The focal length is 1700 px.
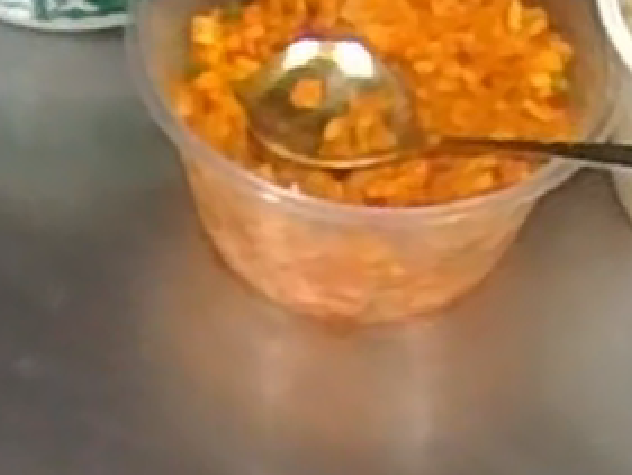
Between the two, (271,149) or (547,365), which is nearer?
(271,149)

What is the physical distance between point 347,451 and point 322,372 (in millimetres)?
32

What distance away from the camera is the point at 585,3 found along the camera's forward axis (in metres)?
0.60

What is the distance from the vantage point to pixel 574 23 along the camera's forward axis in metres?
0.61

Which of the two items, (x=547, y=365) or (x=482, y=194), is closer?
(x=482, y=194)

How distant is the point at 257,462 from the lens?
674 mm

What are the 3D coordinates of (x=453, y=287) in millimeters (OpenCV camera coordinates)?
(49, 17, 605)

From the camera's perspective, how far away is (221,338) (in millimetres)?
674

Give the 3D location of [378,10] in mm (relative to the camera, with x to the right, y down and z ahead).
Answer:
(24, -87, 652)

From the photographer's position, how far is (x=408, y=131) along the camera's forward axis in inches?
23.98

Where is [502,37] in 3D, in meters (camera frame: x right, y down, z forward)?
(0.070, -0.075, 0.635)

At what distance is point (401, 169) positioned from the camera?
23.80 inches

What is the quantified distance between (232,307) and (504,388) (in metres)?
0.11

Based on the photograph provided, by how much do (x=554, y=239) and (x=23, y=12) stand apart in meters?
0.23

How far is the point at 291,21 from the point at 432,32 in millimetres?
54

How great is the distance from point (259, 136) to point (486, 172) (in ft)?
0.28

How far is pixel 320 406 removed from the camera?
67.8 cm

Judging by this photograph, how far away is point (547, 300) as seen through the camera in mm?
676

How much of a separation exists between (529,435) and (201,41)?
7.94 inches

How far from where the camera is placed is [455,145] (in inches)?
23.43
